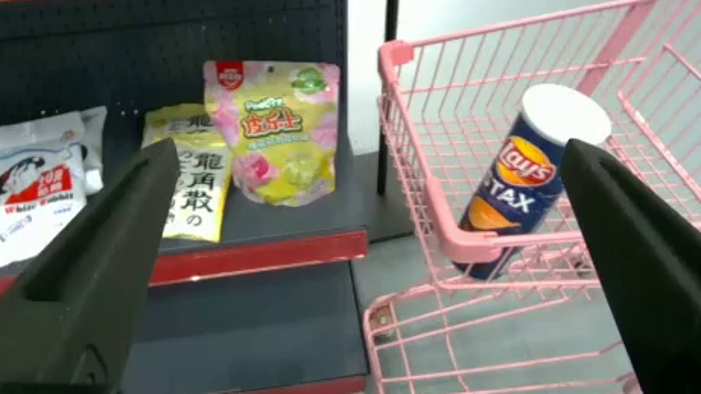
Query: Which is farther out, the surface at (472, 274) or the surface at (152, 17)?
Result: The surface at (152, 17).
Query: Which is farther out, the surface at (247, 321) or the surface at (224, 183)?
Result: The surface at (247, 321).
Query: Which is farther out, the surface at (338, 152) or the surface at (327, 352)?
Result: The surface at (327, 352).
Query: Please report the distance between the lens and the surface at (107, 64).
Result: 29.3 inches.
